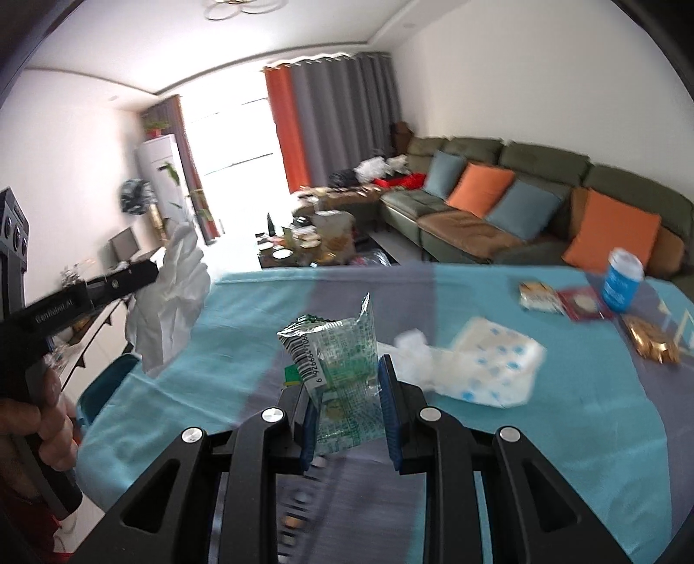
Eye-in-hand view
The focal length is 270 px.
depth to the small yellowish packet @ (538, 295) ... 0.286 m
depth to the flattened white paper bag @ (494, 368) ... 0.183 m
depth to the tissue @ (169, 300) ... 0.145 m
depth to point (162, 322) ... 0.147 m
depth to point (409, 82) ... 2.542 m
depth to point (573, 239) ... 0.975 m
